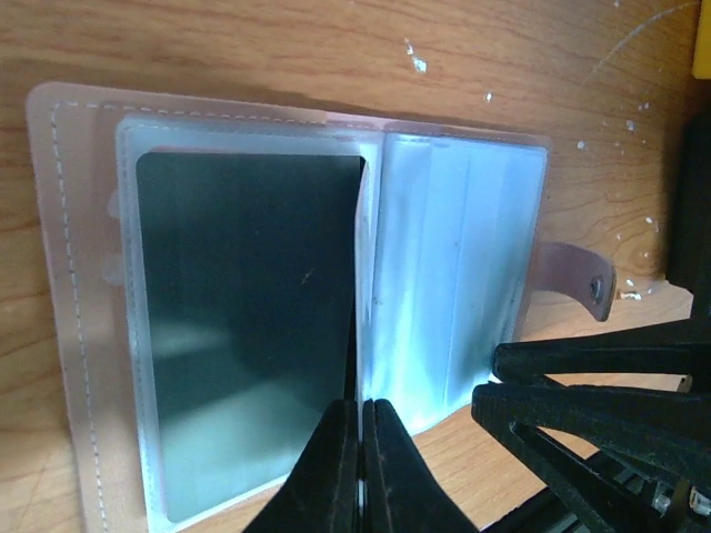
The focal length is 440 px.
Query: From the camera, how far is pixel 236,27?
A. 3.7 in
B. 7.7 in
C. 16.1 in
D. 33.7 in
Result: A
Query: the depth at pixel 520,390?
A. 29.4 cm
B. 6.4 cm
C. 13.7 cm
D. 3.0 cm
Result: C
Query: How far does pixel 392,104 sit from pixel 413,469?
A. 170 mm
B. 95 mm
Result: B
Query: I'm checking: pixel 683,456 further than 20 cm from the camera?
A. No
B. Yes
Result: A
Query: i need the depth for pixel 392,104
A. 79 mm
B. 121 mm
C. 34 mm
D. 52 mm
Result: B
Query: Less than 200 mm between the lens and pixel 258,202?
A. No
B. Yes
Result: B
